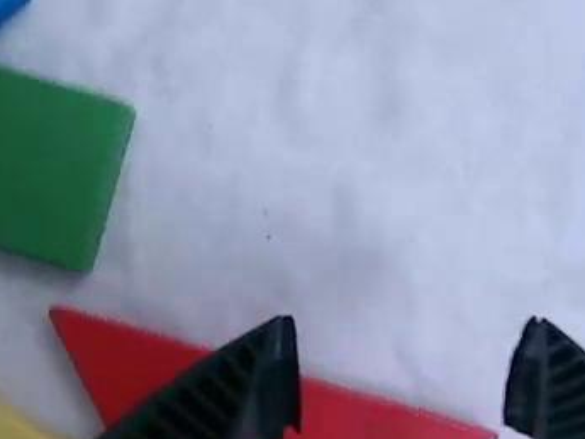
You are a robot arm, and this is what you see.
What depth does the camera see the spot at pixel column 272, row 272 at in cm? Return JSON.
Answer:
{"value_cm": 16.9}
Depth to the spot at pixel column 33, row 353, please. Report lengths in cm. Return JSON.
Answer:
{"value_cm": 17.2}
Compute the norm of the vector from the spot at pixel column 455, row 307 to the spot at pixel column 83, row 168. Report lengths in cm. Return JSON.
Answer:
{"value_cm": 8.5}
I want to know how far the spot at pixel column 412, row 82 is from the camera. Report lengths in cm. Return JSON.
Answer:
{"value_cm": 17.1}
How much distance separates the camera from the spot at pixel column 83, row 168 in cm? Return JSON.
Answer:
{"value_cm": 16.6}
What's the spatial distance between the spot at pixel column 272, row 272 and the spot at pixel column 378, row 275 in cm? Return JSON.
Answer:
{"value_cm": 2.4}
